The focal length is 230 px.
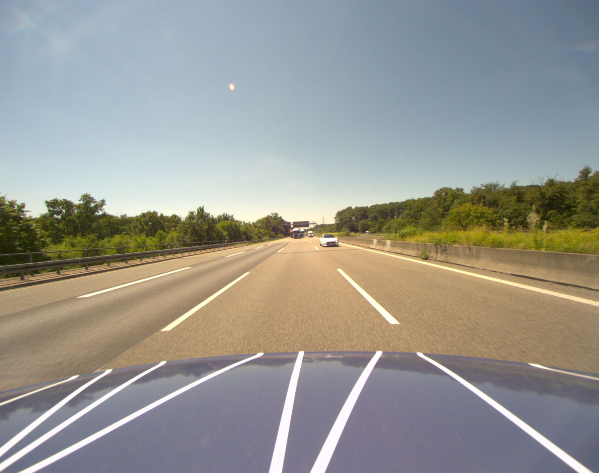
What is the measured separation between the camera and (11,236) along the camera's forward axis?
13250mm

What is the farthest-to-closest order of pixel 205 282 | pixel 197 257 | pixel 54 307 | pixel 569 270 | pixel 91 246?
1. pixel 91 246
2. pixel 197 257
3. pixel 205 282
4. pixel 54 307
5. pixel 569 270

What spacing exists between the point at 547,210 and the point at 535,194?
493 centimetres

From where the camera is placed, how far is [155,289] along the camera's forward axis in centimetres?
771

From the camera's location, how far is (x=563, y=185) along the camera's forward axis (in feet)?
189

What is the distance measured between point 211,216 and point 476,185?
76554mm

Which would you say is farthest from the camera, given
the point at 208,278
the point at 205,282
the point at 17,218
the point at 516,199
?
the point at 516,199

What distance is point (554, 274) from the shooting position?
590cm

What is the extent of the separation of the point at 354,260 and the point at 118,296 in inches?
412

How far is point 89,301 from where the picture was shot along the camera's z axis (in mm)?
6568

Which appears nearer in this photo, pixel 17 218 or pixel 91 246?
pixel 17 218

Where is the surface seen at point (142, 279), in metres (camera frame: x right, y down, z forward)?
(-6.78, 1.85, 9.98)

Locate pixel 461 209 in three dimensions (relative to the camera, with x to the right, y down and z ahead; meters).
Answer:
(31.10, -5.11, 44.05)

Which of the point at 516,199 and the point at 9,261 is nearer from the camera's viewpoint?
the point at 9,261

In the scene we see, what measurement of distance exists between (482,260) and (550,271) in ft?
7.17

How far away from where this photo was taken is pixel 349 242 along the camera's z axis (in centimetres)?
3008

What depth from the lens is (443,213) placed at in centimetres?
7129

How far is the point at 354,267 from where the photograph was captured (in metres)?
10.3

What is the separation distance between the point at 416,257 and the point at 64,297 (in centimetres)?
1459

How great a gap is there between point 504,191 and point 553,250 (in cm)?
8584

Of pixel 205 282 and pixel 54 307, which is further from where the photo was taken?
pixel 205 282

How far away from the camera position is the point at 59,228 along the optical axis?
74.6m

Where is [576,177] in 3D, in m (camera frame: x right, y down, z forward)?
(70.73, -15.07, 58.22)
